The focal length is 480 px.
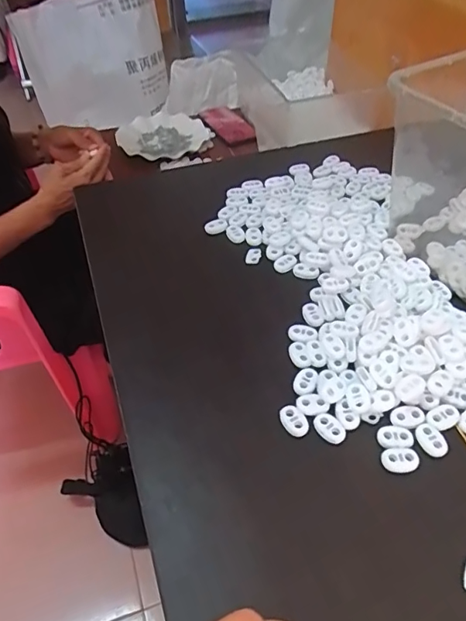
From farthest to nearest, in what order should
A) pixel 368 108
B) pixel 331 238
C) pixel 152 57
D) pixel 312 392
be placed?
pixel 152 57, pixel 368 108, pixel 331 238, pixel 312 392

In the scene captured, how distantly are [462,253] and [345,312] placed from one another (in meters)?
0.140

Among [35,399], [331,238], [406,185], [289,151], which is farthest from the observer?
[35,399]

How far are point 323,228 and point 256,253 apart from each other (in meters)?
0.064

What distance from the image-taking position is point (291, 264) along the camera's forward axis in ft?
1.413

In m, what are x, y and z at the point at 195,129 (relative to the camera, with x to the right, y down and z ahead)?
(-0.081, -0.390, 1.047)

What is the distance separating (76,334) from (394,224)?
24.56 inches

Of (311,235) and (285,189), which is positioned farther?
(285,189)

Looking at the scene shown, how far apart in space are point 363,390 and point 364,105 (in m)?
0.685

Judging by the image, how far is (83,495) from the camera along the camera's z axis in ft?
3.425

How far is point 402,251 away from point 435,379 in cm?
13.9

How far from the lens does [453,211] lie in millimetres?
472

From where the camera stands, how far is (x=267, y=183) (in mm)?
505

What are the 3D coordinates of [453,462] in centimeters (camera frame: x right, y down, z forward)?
(13.8, 9.6, 30.5)

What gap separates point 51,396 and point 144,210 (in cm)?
80.1

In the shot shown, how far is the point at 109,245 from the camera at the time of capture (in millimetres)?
460

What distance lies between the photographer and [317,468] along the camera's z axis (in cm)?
30.5

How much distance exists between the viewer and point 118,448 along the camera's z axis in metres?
1.051

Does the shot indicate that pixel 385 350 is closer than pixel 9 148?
Yes

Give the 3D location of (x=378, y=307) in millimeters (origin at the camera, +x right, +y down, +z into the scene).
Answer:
(111, -2, 368)

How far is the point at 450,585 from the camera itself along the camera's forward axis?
261 mm

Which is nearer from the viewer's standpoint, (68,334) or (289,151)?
(289,151)

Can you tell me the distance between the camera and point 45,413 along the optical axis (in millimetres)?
1160
